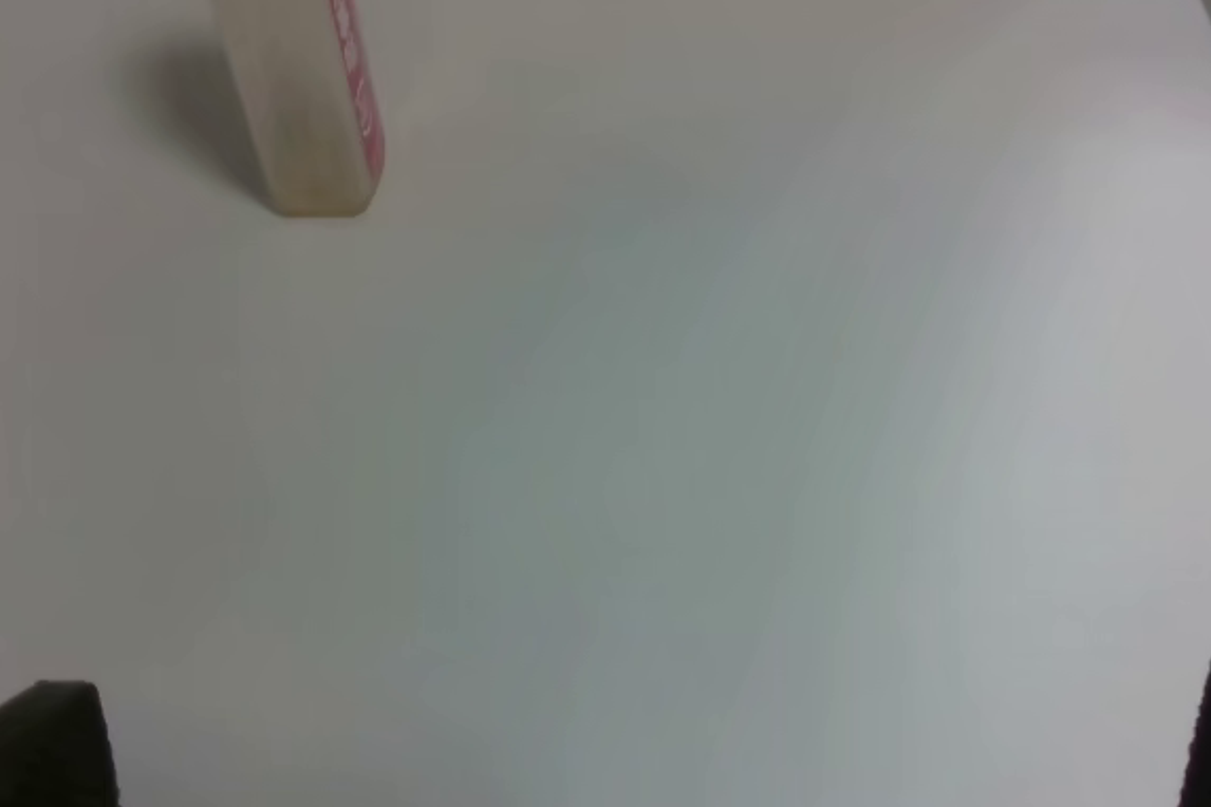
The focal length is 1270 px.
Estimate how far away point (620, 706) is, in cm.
35.9
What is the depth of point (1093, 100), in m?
0.53
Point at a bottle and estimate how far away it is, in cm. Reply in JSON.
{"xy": [284, 9], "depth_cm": 42.3}
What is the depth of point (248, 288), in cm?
46.6
